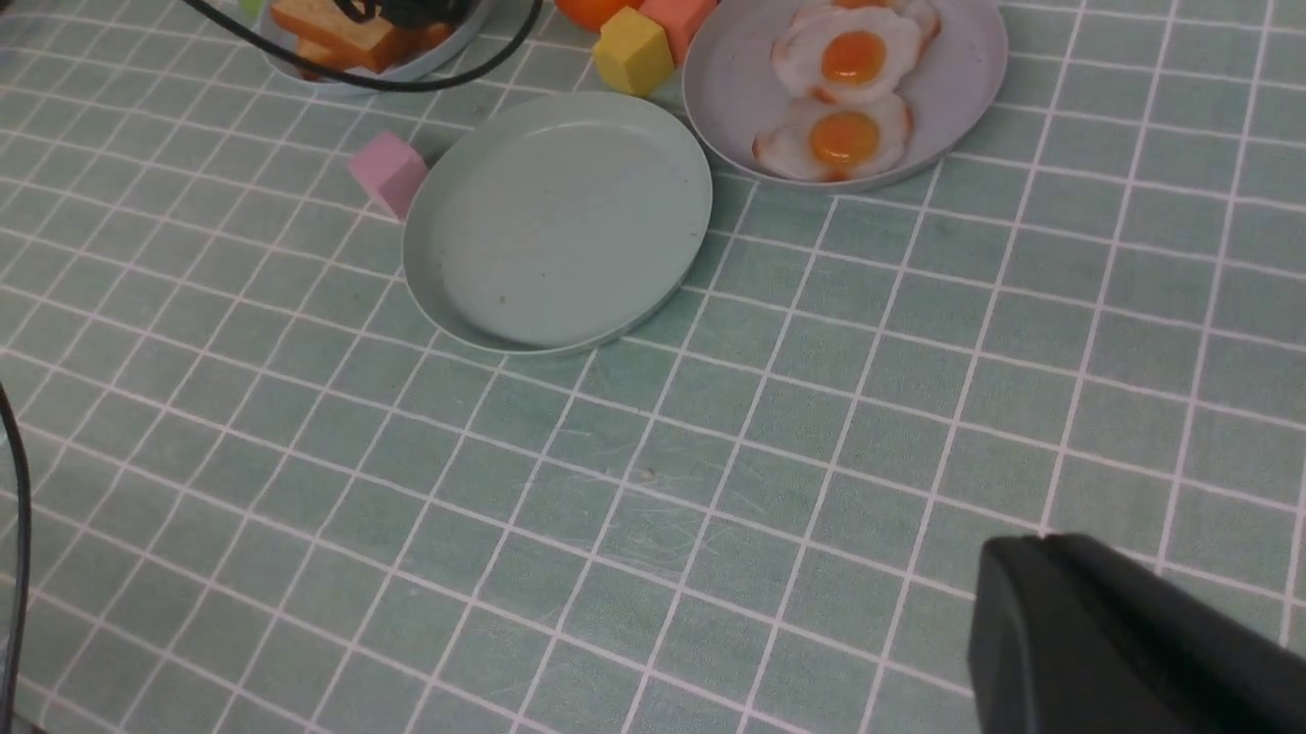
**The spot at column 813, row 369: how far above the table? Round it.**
Its height is 0 centimeters.

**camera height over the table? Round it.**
The camera is at 42 centimeters.

